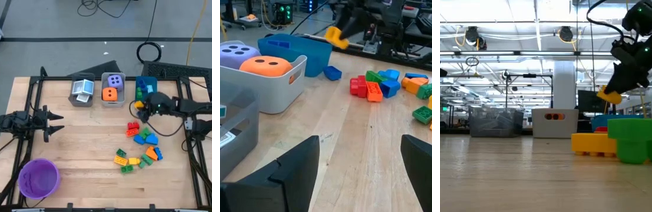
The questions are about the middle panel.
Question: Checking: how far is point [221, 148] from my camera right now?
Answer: About 237 millimeters

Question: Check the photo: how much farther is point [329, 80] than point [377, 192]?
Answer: About 278 millimeters

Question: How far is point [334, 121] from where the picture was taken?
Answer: About 376 millimeters

